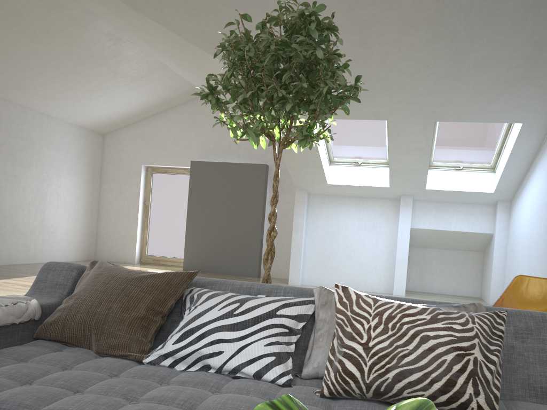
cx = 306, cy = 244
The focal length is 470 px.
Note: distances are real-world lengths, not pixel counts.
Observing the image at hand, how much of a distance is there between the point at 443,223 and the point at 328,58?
20.1ft

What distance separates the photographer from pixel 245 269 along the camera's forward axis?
9.41m

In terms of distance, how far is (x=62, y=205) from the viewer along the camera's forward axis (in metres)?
9.38

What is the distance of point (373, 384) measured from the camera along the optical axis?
138 centimetres

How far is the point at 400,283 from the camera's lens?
8.09 meters

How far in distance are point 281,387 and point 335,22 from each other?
4.28 m

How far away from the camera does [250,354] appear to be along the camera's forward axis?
61.6 inches

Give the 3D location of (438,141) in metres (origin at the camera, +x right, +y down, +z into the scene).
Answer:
(1.98, -1.55, 7.13)

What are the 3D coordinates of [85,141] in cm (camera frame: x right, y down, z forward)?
(-460, -215, 988)

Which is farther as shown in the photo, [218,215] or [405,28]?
[218,215]

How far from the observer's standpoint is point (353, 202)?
842 cm

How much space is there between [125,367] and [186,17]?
178 inches

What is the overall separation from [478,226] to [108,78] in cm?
682

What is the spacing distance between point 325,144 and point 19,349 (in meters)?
6.37

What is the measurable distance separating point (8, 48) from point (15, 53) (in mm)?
160

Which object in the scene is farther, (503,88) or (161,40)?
(161,40)

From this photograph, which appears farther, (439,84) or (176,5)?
(439,84)

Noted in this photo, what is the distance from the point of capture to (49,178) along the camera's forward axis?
8979mm

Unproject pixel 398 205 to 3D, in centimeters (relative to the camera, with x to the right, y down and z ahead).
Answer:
(160, -67, 826)

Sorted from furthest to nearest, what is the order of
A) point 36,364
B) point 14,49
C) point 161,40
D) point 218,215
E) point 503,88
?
point 218,215 > point 14,49 > point 161,40 > point 503,88 > point 36,364

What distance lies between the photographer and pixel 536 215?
621 cm

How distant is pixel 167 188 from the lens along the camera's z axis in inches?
407

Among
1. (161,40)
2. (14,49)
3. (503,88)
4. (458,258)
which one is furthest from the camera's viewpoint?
(458,258)
